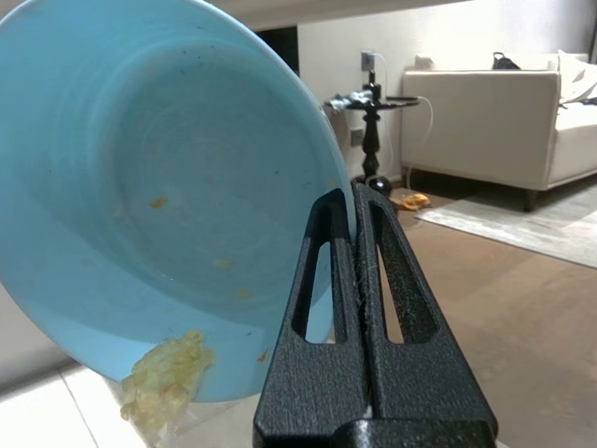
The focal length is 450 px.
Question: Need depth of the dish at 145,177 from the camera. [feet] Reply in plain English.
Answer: Close to 0.6 feet.

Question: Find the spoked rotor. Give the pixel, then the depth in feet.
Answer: No spoked rotor in view, so I can't say.

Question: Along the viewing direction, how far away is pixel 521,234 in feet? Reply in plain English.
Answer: I'd estimate 7.1 feet.

